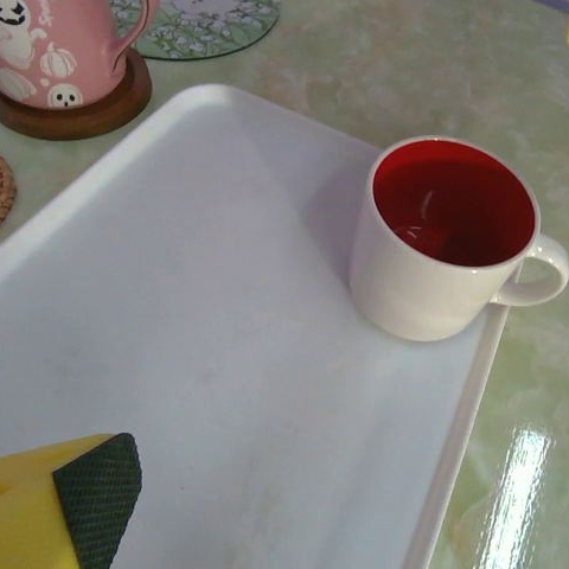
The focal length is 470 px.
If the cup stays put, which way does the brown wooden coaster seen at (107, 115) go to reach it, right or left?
right

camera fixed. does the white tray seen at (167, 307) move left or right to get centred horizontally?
right

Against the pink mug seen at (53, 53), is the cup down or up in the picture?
down

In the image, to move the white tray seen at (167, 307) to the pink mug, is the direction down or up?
up

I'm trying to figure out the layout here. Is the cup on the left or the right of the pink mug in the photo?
right

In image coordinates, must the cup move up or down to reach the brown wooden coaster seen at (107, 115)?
up

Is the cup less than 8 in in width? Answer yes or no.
yes

